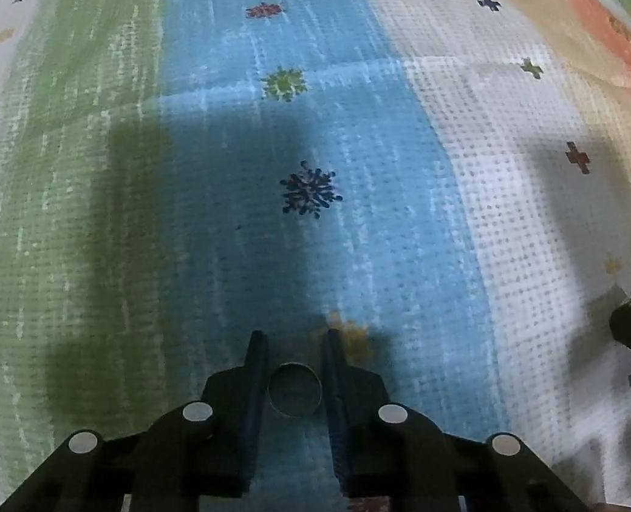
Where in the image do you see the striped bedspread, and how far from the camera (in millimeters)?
[142, 168], 139 millimeters

